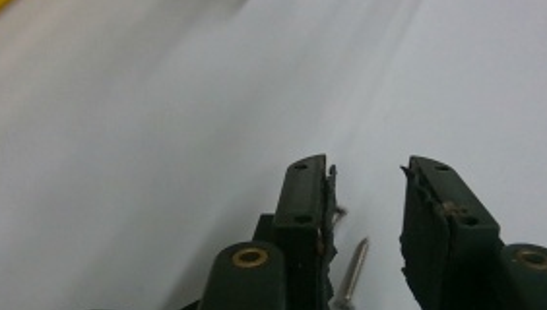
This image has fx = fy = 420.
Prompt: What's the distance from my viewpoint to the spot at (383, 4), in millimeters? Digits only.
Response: 185

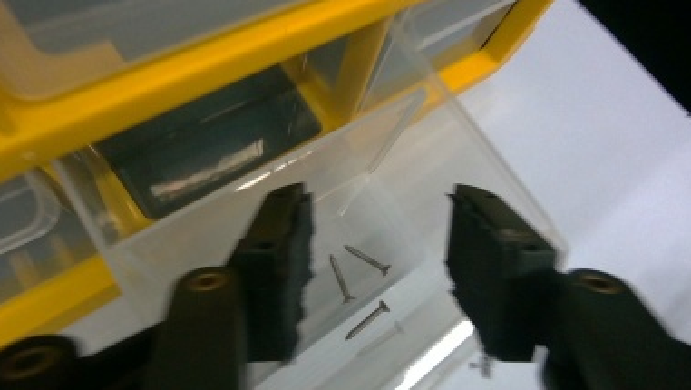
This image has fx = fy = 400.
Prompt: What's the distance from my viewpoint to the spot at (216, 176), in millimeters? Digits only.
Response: 206

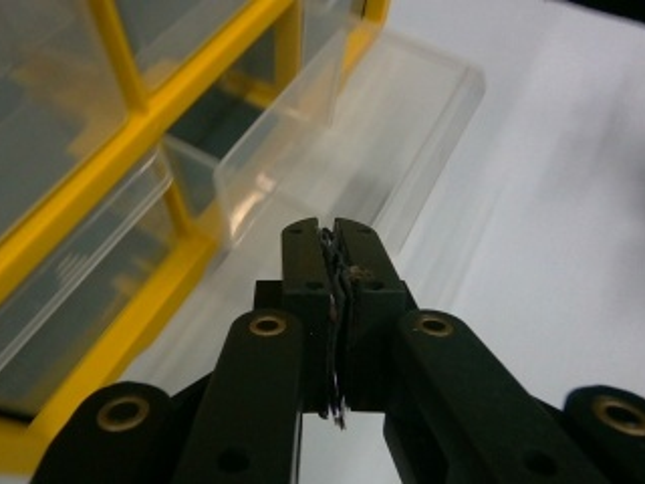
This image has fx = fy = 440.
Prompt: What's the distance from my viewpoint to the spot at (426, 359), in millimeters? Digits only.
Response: 67

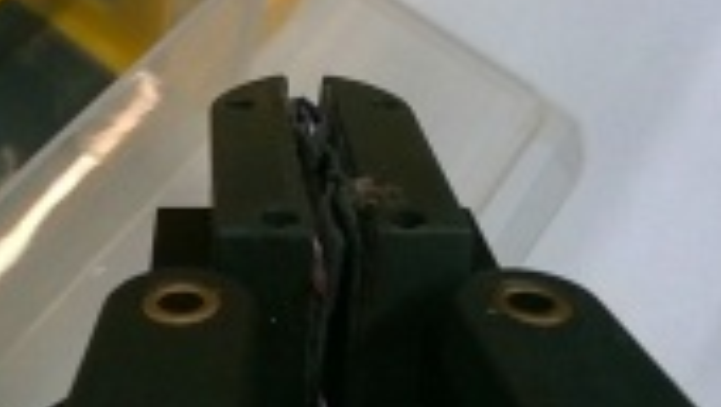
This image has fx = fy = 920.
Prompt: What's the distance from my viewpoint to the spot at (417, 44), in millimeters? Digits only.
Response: 192

